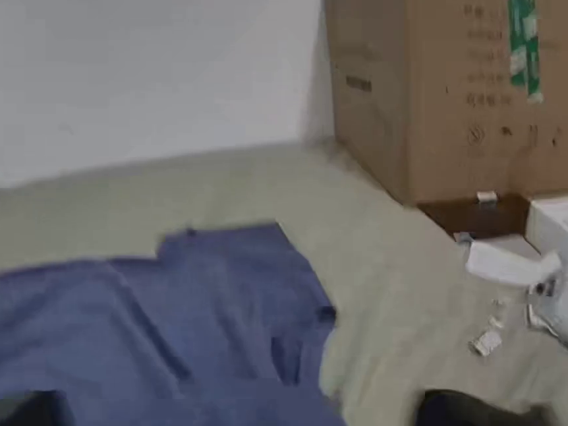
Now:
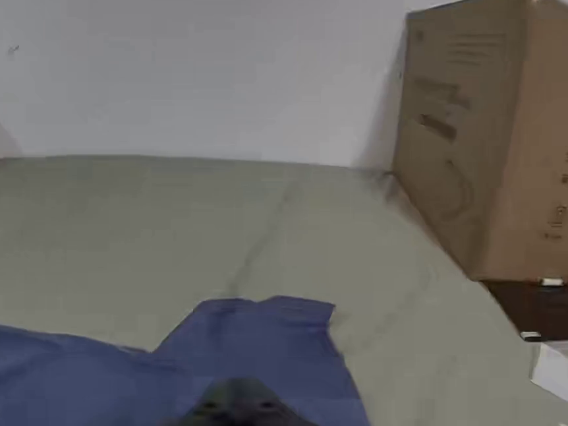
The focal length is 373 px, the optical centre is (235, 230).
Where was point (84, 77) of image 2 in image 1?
[45, 104]
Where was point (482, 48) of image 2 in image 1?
[377, 7]
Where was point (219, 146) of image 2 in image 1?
[175, 143]
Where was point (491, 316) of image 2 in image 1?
[425, 229]
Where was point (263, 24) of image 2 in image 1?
[195, 28]
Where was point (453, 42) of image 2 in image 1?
[357, 8]
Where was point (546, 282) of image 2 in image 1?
[480, 197]
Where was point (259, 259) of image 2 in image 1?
[216, 221]
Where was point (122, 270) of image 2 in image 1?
[104, 251]
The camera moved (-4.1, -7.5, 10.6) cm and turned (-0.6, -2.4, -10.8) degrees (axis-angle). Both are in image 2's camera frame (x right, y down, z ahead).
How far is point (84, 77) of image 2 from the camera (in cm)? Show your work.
In image 1: (45, 104)
Lens distortion: too large to triangulate
Depth by eye ~ 107.1 cm
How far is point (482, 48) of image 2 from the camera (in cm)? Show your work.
In image 1: (377, 7)
Lens distortion: too large to triangulate
Depth by eye ~ 52.4 cm
